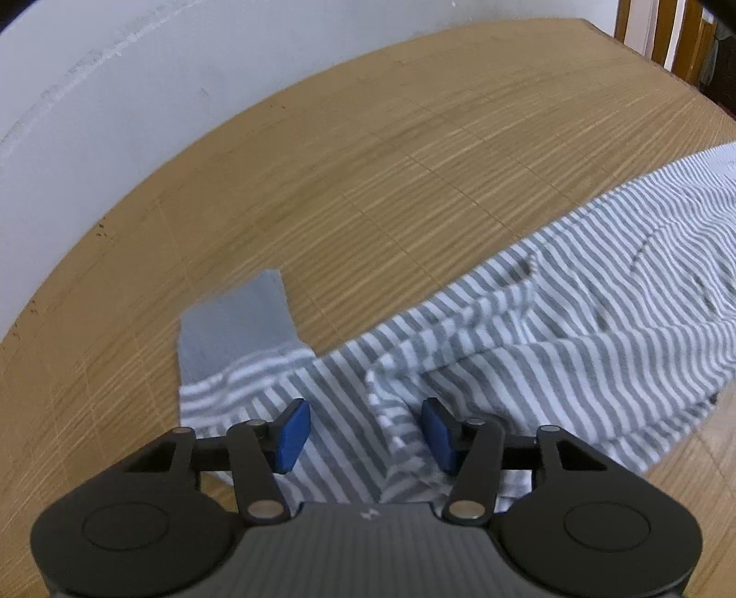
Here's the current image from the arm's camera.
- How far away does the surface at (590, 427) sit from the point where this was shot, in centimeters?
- That's 13.2 cm.
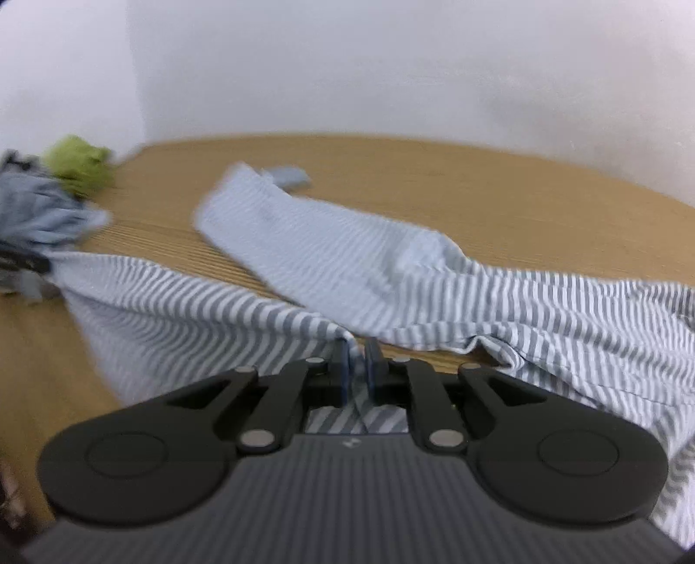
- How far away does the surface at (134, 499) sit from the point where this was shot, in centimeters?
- That's 3.8 cm.
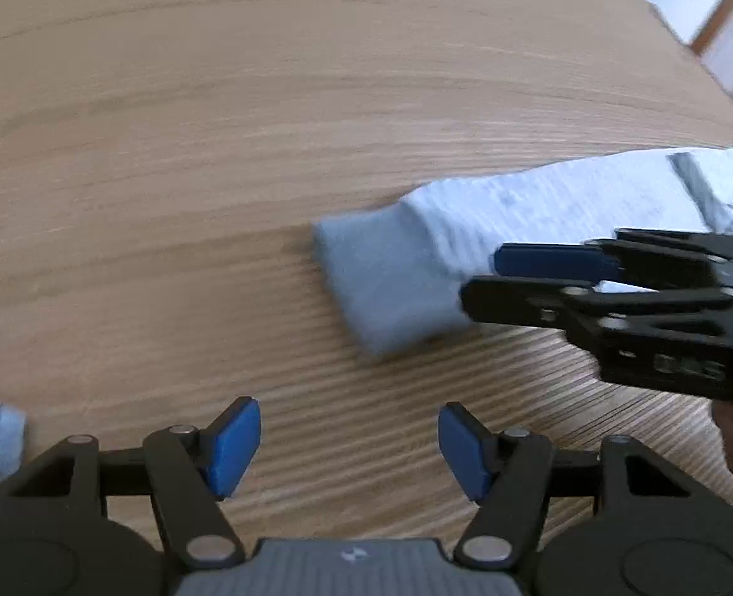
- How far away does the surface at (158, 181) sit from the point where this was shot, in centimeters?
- That's 23.0 cm.
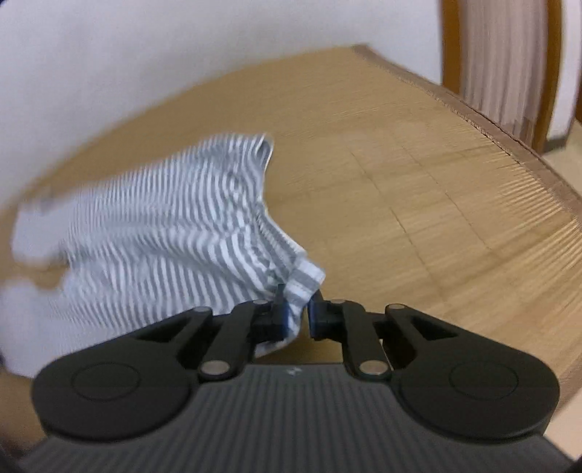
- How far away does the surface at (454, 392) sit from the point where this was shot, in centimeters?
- That's 4.7 cm.
